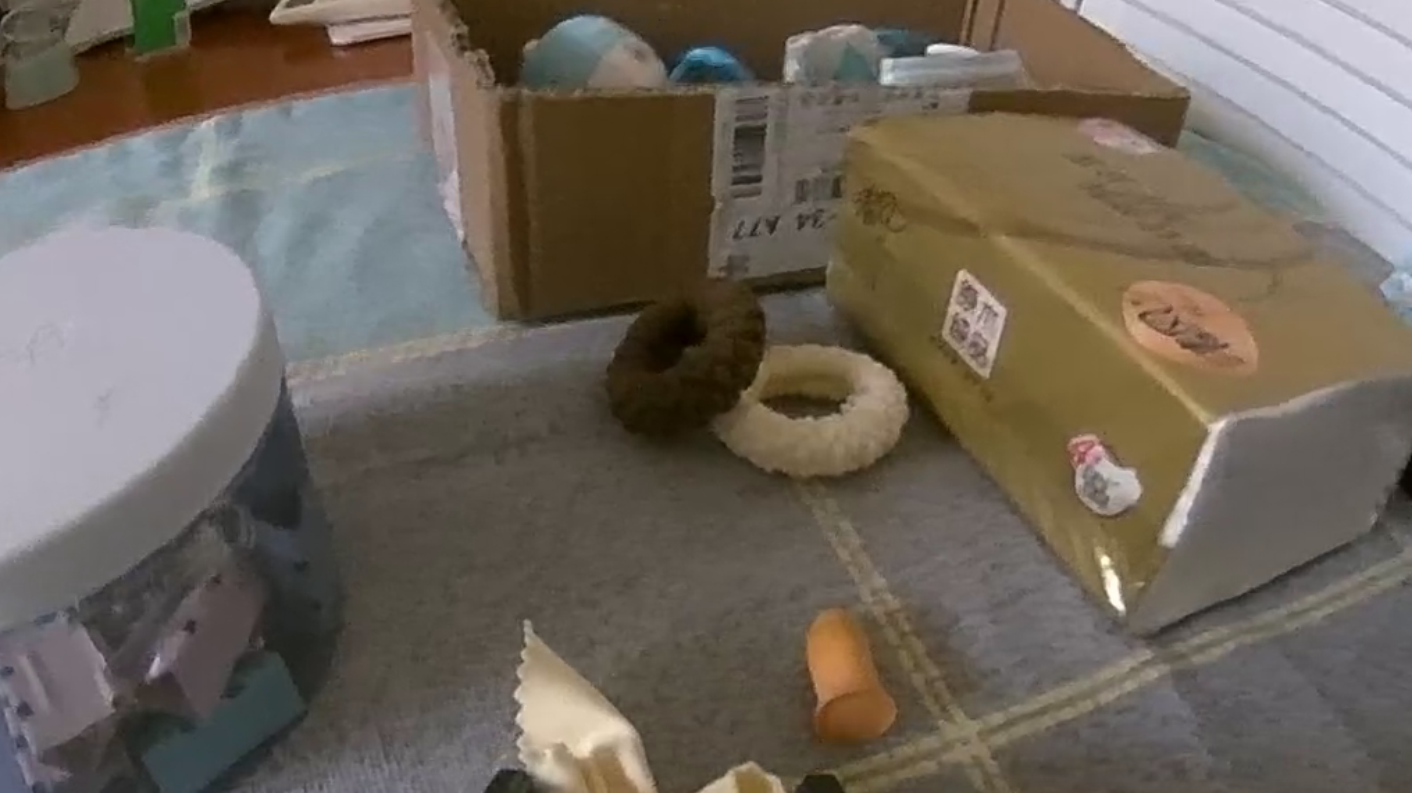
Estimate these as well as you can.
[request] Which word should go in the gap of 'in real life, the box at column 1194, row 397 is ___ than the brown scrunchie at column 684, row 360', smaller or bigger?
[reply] Bigger.
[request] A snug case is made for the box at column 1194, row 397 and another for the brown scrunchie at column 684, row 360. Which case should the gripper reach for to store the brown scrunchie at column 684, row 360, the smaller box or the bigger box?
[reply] The smaller box.
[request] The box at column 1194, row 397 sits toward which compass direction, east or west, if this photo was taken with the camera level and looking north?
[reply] East.
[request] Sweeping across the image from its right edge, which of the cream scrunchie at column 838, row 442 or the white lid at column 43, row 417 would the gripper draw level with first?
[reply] The cream scrunchie.
